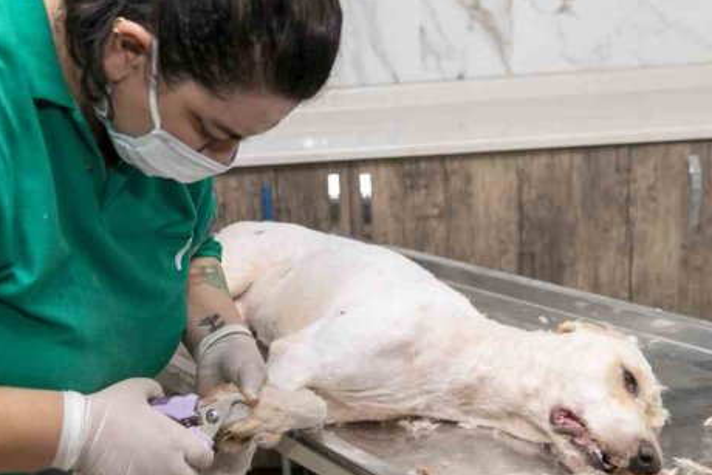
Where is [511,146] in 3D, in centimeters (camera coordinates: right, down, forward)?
(39, -24, 238)

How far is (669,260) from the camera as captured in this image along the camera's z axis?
2.51 meters

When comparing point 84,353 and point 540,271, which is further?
point 540,271

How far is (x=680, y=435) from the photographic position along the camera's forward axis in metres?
1.34

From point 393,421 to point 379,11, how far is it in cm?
194

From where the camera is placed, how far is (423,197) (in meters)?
2.42

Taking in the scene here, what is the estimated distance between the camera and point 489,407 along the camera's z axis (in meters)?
1.38

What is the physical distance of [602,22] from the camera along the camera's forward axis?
3069 mm

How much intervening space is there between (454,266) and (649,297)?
2.46ft

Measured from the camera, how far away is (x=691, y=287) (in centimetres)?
253

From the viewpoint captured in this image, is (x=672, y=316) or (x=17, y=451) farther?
(x=672, y=316)

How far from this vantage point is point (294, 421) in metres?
1.25

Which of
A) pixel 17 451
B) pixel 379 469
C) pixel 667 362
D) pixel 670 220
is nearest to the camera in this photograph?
pixel 17 451

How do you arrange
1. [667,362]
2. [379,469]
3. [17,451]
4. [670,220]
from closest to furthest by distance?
[17,451] → [379,469] → [667,362] → [670,220]

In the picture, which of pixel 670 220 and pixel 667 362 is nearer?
pixel 667 362

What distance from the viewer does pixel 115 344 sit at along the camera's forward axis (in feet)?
3.36

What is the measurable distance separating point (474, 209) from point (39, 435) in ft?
5.66

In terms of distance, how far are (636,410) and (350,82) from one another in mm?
2005

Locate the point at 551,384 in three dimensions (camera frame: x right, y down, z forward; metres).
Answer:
(0.27, 0.21, 1.32)

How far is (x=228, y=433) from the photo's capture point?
1.19 metres

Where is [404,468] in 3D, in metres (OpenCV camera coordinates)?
(0.06, 0.31, 1.24)

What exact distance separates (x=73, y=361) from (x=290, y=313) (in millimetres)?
741

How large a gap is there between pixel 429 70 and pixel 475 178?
0.80 meters
